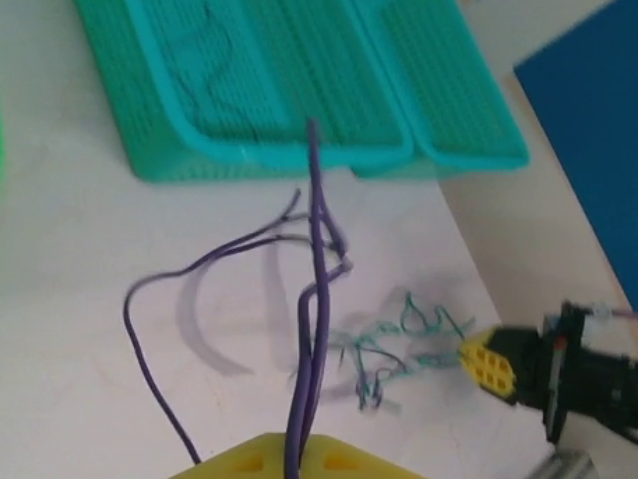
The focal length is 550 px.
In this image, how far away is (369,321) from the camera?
0.524 meters

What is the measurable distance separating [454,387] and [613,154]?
1.128 ft

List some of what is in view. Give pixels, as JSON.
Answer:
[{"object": "dark blue cable", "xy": [317, 289]}]

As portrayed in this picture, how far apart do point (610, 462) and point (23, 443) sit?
696 millimetres

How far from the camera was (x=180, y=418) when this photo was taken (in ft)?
1.159

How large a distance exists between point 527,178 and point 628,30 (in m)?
0.198

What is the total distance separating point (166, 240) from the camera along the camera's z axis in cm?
40.5

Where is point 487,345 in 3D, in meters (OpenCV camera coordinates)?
(0.149, 0.094, 0.491)

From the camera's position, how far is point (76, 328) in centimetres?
33.0

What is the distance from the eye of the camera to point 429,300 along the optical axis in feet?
2.003

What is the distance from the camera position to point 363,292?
0.539 metres

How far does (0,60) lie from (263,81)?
0.834 ft

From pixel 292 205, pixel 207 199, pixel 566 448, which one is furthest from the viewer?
pixel 566 448

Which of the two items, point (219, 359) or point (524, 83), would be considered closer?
point (219, 359)

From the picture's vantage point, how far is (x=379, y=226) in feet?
1.976

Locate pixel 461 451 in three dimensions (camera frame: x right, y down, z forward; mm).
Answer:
(139, 209, 538)

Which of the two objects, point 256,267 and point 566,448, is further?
point 566,448

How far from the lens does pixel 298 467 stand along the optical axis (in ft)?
0.246
